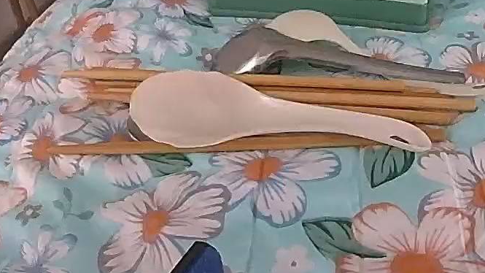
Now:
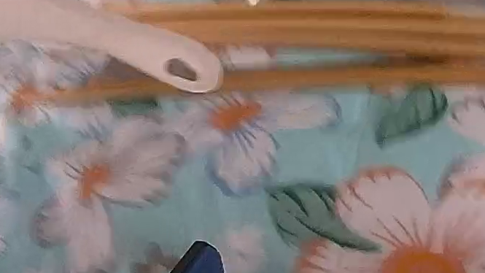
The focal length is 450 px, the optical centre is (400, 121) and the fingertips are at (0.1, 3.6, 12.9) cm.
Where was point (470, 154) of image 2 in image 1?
[435, 191]
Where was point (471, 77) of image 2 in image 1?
[427, 136]
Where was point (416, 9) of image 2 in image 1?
[380, 85]
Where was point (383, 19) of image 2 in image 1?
[356, 92]
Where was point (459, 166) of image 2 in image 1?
[429, 199]
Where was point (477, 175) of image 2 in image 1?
[441, 204]
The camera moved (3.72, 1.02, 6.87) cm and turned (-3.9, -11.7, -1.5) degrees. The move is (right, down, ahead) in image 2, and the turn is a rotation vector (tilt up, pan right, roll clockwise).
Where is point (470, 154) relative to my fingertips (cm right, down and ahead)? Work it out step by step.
In image 1: (435, 191)
Lens distortion: small
Without the rotation = (435, 191) rotated by (3.9, 11.7, 1.5) degrees = (528, 164)
Parallax in x = 528 - 470 = 58 px
Pixels from centre = 528 - 400 = 128 px
Depth = (focal length * move right - pixels from centre * move ahead) / parallax = (450 * 3.72 - 128 * 6.87) / 58 = (1674 - 879.36) / 58 = 794.64 / 58 = 13.7 cm
Right of the camera = (x - centre x) * depth / focal length = (470 - 400) * 13.7 / 450 = 2.1 cm
Down from the camera = (y - centre y) * depth / focal length = (154 - 121) * 13.7 / 450 = 1.0 cm
Offset = (right, down, depth) - fingertips = (2.1, 1.0, 13.7) - (0.1, 3.6, 12.9) = (2.0, -2.6, 0.8) cm
Would the fingertips close on that exact spot? no
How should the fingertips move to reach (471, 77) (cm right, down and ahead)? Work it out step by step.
In image 1: (427, 136)
Lens distortion: small
Without the rotation = (427, 136) rotated by (3.9, 11.7, 1.5) degrees = (522, 107)
Parallax in x = 522 - 471 = 51 px
Pixels from centre = 522 - 400 = 122 px
Depth = (focal length * move right - pixels from centre * move ahead) / parallax = (450 * 3.72 - 122 * 6.87) / 51 = (1674 - 838.14) / 51 = 835.86 / 51 = 16.4 cm
Right of the camera = (x - centre x) * depth / focal length = (471 - 400) * 16.4 / 450 = 2.6 cm
Down from the camera = (y - centre y) * depth / focal length = (77 - 121) * 16.4 / 450 = -1.6 cm
Offset = (right, down, depth) - fingertips = (2.6, -1.6, 16.4) - (0.1, 3.6, 12.9) = (2.5, -5.2, 3.5) cm
Would the fingertips close on that exact spot? no
